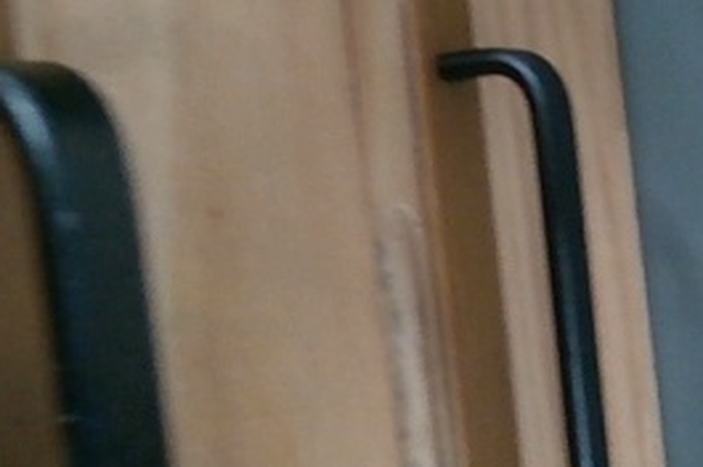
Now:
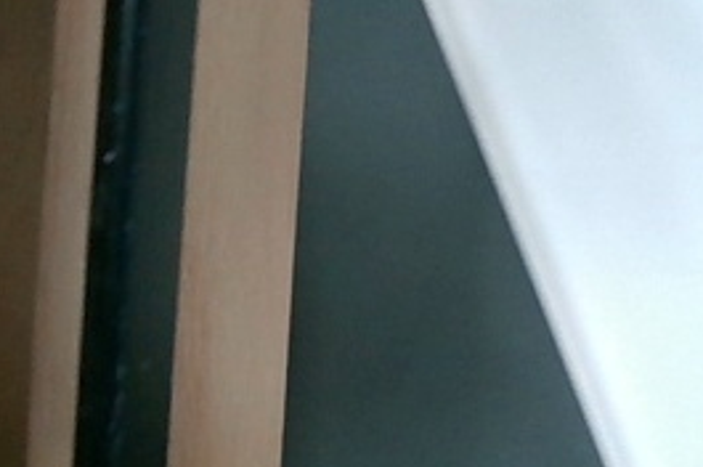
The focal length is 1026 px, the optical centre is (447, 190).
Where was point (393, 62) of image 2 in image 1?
out of view
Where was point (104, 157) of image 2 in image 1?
moved
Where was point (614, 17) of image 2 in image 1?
out of view
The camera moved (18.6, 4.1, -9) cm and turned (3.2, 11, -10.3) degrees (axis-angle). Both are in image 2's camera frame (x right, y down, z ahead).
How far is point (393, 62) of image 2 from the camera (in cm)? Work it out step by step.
Same point in image 1: out of view, so can't triangulate
Depth by eye ≈ 40.8 cm
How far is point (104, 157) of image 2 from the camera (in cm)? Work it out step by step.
Same point in image 1: it moved, so can't triangulate
Depth by eye ≈ 13.0 cm
